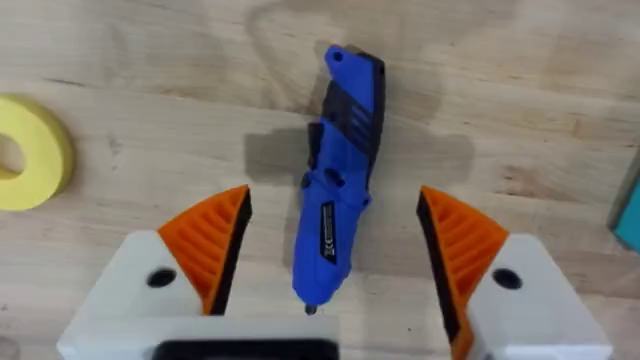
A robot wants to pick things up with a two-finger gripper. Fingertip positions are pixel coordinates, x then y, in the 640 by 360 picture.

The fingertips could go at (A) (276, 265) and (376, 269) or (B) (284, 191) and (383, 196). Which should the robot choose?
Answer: B

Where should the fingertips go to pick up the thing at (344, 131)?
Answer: [[287, 175], [383, 184]]

